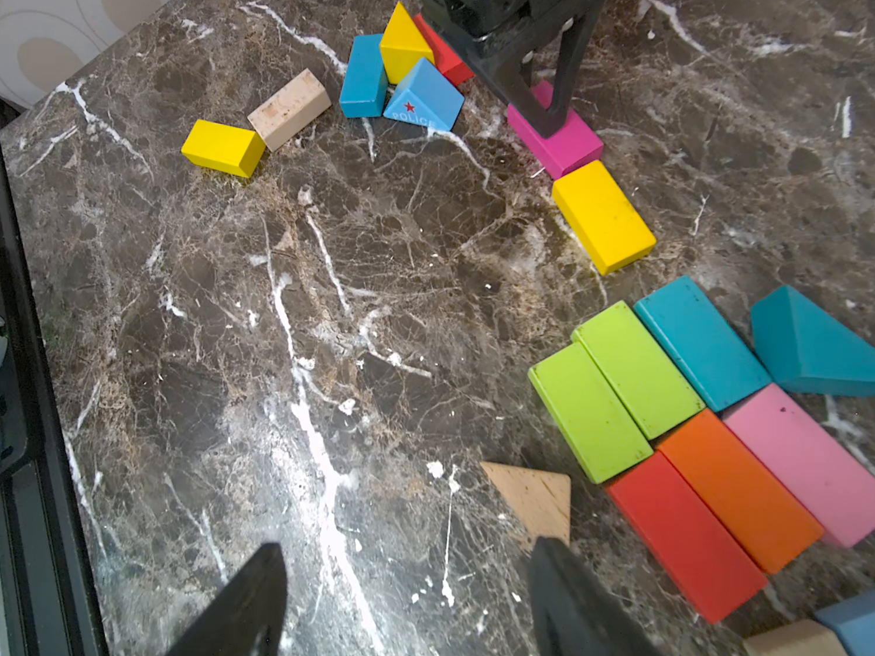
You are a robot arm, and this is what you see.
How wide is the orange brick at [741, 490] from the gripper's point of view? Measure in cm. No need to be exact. Approximately 3 centimetres.
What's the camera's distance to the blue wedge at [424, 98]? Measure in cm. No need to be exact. Maybe 27 centimetres.
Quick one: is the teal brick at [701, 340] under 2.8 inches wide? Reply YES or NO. YES
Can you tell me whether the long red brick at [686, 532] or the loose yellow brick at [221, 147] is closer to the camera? The closer one is the long red brick.
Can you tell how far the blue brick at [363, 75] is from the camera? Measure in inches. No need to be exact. It's roughly 11 inches from the lens.
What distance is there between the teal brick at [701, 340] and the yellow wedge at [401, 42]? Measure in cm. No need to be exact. Looks like 25 centimetres.
